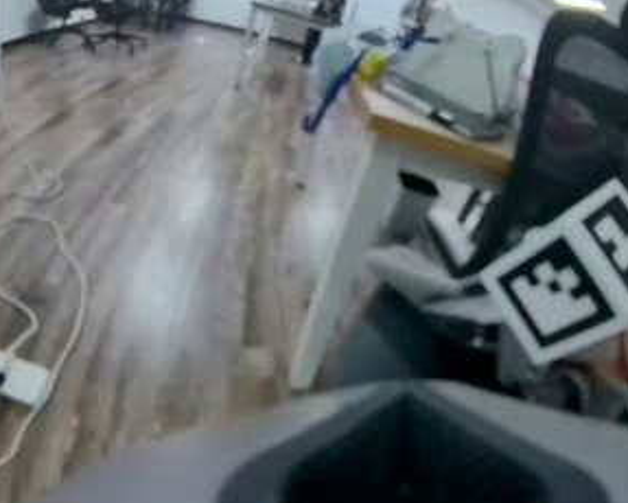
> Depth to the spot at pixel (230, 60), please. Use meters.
3.635m
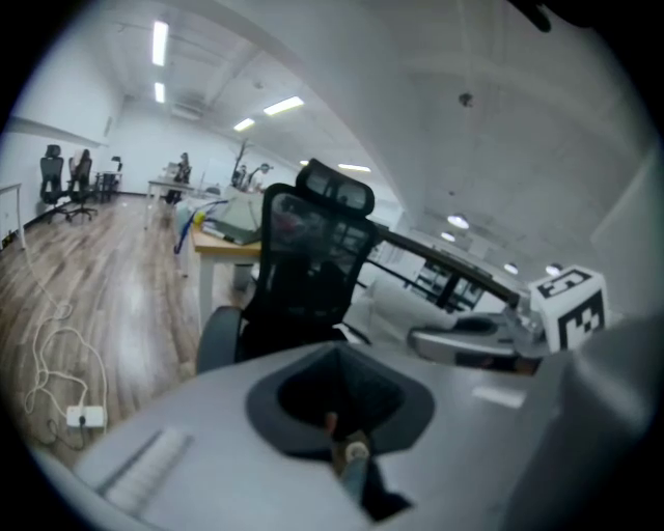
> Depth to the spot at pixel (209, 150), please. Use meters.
3.347m
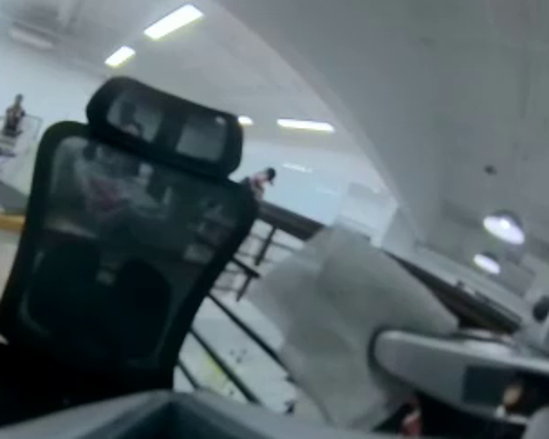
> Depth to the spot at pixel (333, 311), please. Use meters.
0.175m
